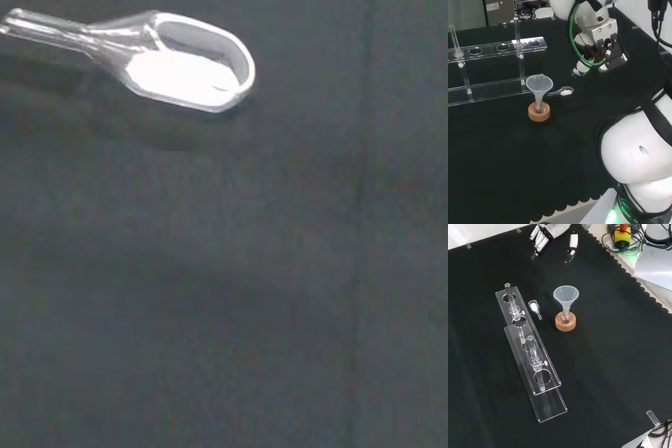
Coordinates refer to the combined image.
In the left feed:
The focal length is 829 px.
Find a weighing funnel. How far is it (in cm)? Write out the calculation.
Pixel: (151, 59)
Edges: (4, 17), (255, 79)
Size in the image = sqrt((255 - 4)^2 + (79 - 17)^2) = 259 px
True size: about 11.2 cm
Distance = focal length * true size / size in the image = 829 * 11.2 / 259 = 35.8 cm
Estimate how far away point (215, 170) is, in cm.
34.1
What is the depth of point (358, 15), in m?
0.40
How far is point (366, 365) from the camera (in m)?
0.31
